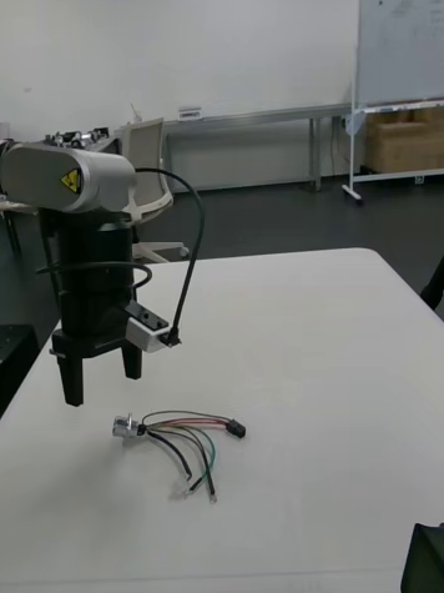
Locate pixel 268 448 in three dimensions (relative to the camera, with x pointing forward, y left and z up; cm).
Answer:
(60.1, -5.7, -18.6)

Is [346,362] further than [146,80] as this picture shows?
No

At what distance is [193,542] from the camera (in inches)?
18.97

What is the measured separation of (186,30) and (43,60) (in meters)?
1.341

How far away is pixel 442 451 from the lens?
58.0cm

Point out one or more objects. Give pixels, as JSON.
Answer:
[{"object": "thin red-black-green wire harness", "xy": [180, 423]}]

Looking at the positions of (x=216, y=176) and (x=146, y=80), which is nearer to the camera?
(x=146, y=80)

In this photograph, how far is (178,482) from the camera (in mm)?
558

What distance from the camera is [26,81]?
4.476 m

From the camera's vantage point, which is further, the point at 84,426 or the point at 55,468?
the point at 84,426

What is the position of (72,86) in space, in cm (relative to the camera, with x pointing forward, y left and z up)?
(446.5, 138.2, 194.3)

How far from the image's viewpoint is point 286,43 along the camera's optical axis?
4.278 meters

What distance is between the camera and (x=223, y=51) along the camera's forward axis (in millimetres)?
4307

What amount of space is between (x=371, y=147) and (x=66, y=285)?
15.127 feet

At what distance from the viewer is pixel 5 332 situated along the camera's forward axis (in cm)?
221.0

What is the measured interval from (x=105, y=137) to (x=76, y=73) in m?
0.726

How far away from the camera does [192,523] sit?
19.80 inches

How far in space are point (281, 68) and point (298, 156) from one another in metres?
0.855
